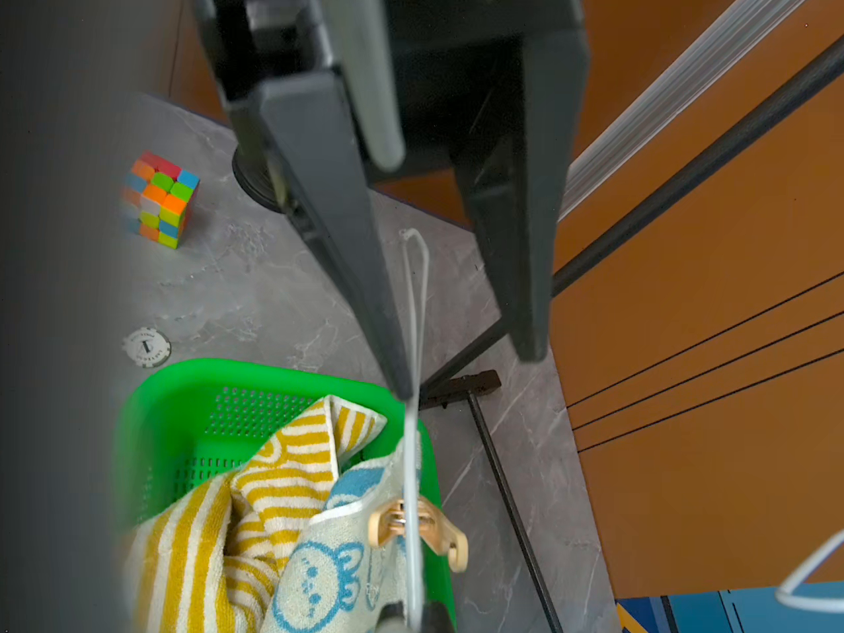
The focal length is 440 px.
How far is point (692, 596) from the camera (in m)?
0.557
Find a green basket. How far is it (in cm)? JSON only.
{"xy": [200, 416], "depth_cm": 38.4}
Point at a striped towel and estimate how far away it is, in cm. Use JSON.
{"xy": [205, 561], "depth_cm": 26.3}
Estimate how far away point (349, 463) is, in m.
0.459
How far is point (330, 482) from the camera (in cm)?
35.5
